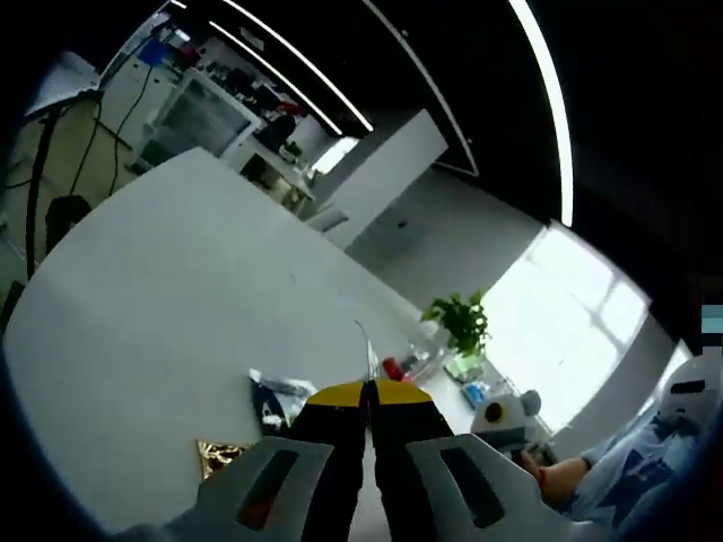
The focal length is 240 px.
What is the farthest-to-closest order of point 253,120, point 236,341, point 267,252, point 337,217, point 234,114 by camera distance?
1. point 337,217
2. point 253,120
3. point 234,114
4. point 267,252
5. point 236,341

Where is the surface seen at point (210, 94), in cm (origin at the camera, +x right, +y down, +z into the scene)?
(-60.4, -68.8, 58.8)

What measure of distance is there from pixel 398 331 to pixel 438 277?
2115mm

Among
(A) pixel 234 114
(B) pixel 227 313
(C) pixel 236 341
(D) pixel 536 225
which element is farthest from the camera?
(D) pixel 536 225

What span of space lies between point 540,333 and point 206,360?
2665 mm

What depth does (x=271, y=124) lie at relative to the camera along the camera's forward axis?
327.3cm

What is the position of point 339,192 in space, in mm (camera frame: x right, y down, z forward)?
(-320, -952, 2791)

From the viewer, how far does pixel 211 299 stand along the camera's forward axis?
0.29 meters

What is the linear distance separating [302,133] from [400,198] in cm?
265.4

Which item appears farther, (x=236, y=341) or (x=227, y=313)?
(x=227, y=313)

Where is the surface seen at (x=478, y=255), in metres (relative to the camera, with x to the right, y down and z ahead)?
(1.383, -0.187, 2.718)

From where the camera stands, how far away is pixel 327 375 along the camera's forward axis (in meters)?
0.37

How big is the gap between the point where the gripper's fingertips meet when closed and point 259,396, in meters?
0.19

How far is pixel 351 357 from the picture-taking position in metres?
0.49

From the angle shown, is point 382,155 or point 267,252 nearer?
point 267,252

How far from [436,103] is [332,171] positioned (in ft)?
5.60

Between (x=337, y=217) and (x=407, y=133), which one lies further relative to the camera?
(x=407, y=133)

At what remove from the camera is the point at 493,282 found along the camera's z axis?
2.47 metres

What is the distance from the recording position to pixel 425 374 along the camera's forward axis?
0.940 feet

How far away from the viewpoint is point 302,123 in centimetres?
429.6

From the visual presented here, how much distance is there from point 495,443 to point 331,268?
0.80m

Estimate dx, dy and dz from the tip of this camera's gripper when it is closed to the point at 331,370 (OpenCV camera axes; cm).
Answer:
(-5.8, 12.6, 27.1)

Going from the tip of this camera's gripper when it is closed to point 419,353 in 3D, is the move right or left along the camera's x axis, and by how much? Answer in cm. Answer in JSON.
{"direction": "right", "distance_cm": 6.9}

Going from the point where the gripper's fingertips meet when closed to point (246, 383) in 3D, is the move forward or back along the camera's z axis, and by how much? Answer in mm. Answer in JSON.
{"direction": "forward", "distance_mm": 112}

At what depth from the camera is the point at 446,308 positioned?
1202 millimetres

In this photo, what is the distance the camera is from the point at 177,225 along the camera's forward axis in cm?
32.5

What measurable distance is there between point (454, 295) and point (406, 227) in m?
2.43
